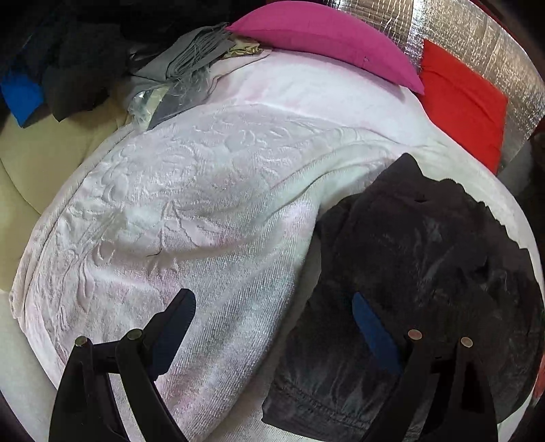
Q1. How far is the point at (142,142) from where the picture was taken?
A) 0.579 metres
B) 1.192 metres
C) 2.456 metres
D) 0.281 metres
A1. D) 0.281 metres

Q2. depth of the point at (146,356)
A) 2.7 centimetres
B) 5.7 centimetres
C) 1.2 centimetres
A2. B) 5.7 centimetres

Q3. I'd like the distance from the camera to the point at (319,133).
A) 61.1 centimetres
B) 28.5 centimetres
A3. B) 28.5 centimetres

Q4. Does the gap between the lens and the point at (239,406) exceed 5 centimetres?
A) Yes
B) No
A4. A) Yes

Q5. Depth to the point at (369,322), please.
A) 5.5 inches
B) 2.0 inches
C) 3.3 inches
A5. C) 3.3 inches

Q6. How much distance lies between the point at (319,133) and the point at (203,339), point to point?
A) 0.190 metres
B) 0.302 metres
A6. B) 0.302 metres

